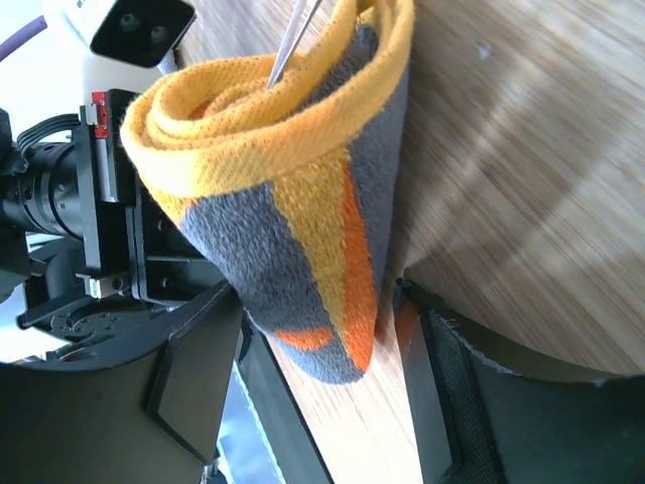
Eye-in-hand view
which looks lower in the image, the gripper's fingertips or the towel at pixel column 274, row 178 In the image, the gripper's fingertips appear lower than the towel at pixel column 274, row 178.
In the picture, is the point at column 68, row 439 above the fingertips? No.
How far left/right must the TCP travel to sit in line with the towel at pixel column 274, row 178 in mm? From here, 9 mm left.
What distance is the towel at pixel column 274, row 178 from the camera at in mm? The camera is 92 mm from the towel at pixel column 274, row 178.
